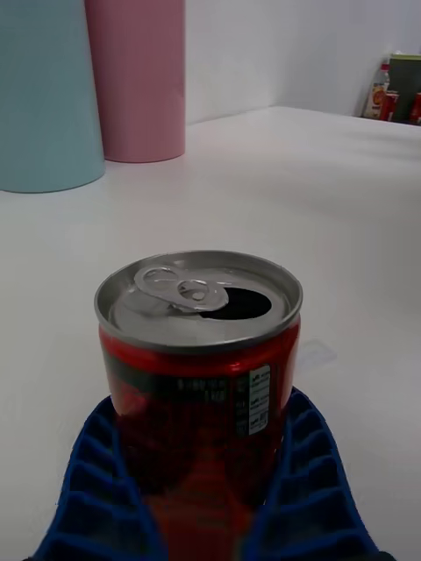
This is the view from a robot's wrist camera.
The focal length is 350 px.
Q: Tell which is farther away: the surface at (26, 117) or the surface at (351, 126).
[a] the surface at (351, 126)
[b] the surface at (26, 117)
A: a
Q: Quick one: depth of the surface at (363, 452)?
[a] 0.420 m
[b] 0.161 m
[c] 0.260 m
[d] 0.677 m
A: b
Q: Which is nearer to the camera, would you say: the surface at (50, 252) or the surface at (99, 36)?
[a] the surface at (99, 36)
[b] the surface at (50, 252)
A: b
Q: Need depth of the surface at (347, 106) from the camera.
[a] 0.617 m
[b] 1.334 m
[c] 0.285 m
[d] 0.132 m
A: b
Q: Range to the surface at (383, 265)?
[a] 0.186 m
[b] 0.300 m
[c] 0.485 m
A: b
